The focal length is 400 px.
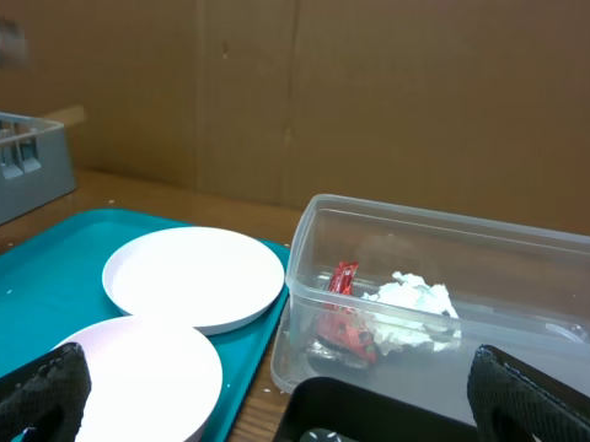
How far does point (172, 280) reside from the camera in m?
0.420

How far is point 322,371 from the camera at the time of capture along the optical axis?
298 millimetres

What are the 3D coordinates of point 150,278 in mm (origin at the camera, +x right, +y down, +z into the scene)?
(-153, 61, 416)

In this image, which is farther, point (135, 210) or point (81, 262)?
point (135, 210)

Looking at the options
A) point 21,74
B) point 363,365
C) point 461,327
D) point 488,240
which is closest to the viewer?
point 461,327

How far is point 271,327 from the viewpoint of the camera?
366mm

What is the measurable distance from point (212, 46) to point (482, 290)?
0.481 metres

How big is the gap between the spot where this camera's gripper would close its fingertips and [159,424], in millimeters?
210

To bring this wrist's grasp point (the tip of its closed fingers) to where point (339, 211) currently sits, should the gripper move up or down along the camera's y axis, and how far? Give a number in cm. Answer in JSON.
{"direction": "up", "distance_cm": 4.4}

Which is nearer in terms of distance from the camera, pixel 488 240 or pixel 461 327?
pixel 461 327

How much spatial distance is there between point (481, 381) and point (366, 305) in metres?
0.173

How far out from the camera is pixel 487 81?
1.685ft

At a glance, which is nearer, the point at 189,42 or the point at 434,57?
the point at 434,57

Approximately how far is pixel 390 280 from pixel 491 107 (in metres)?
0.270

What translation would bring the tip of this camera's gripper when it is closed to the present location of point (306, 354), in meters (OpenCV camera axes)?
(0.013, 0.064, 0.199)

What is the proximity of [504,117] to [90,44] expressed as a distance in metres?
0.622

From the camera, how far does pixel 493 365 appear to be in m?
0.087

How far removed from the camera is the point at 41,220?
20.55 inches

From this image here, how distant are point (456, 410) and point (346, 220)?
0.204m

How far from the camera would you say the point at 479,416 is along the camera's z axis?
92mm

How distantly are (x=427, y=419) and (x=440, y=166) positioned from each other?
1.276 ft

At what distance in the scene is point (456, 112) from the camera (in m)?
0.537

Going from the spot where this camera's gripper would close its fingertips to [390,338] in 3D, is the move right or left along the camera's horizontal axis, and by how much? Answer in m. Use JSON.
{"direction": "right", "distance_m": 0.069}

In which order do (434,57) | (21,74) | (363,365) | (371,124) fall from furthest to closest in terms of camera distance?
(21,74), (371,124), (434,57), (363,365)

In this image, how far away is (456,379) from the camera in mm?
277

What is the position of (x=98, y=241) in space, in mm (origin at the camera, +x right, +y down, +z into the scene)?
(-242, 25, 481)

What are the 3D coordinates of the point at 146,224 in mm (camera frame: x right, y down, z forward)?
(-198, 4, 522)
